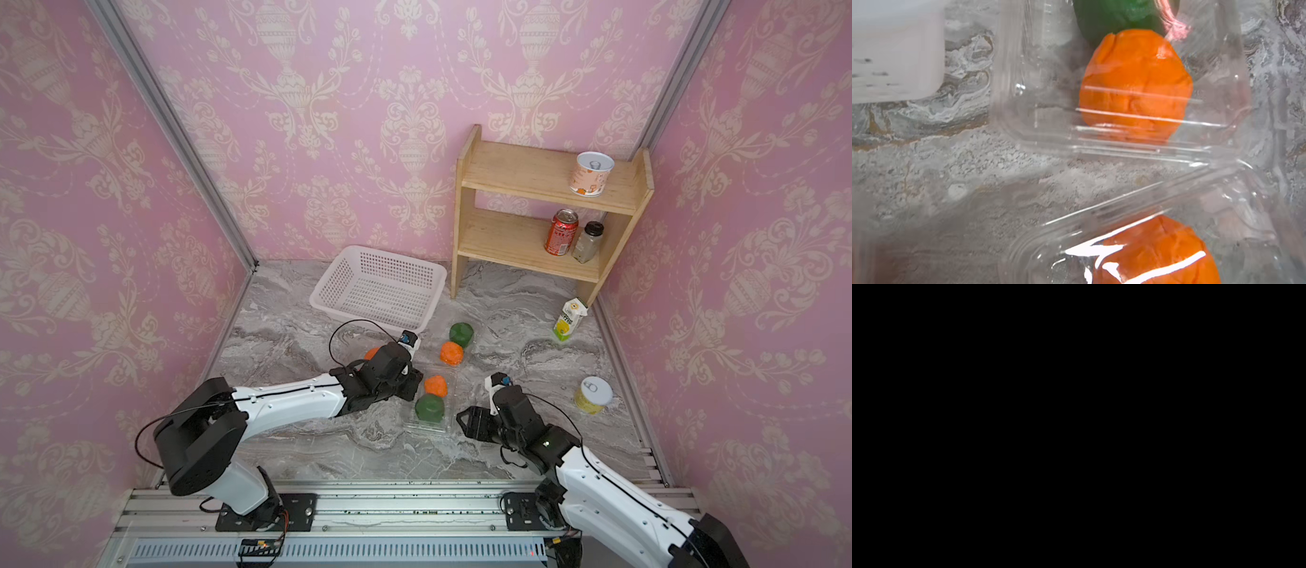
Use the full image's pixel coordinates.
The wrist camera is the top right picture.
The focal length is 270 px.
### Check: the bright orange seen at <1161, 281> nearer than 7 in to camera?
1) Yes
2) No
1

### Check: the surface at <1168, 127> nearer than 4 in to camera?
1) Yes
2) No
2

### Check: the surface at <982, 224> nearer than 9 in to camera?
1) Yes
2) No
1

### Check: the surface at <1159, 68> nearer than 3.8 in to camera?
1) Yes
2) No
2

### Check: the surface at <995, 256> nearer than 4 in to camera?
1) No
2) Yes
1

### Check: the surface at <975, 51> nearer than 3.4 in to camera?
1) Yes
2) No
2

